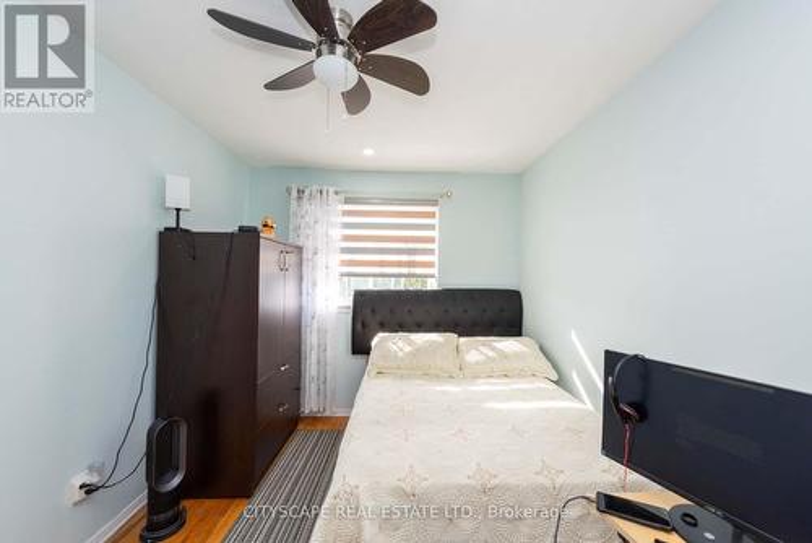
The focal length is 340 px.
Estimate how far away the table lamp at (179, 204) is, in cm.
206.8
